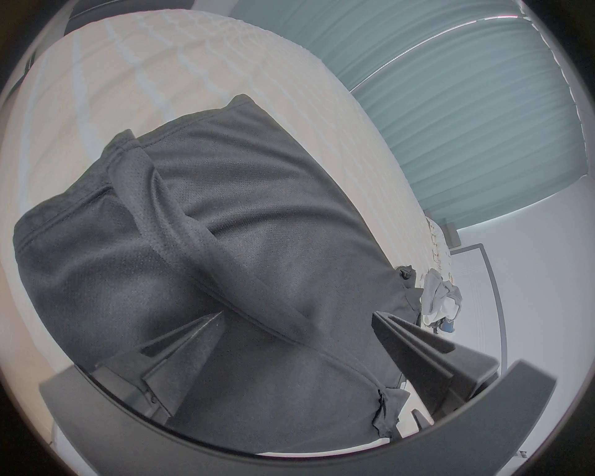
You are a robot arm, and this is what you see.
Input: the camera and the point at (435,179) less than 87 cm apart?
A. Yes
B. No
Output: B.
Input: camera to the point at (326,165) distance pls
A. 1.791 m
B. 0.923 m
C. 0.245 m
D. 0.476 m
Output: C.
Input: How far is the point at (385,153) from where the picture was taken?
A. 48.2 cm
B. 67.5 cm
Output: B.
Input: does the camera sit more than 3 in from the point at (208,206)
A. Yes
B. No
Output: A.
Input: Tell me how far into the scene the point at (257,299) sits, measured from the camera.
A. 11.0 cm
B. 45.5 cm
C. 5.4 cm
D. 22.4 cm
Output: A.
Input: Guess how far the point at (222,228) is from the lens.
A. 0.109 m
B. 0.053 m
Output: A.
